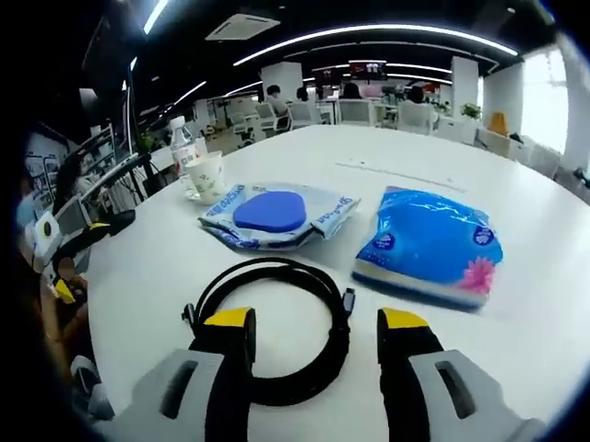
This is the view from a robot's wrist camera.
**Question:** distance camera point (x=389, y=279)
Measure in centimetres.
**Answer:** 14.9 cm

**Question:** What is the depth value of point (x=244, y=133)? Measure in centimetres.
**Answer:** 412.2 cm

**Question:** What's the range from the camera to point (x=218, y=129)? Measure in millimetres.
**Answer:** 4626 mm

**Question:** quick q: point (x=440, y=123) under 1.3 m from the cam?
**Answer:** no

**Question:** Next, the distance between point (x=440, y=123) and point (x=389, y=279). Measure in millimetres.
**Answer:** 3280 mm

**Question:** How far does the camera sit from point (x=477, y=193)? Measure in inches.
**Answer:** 10.9 in

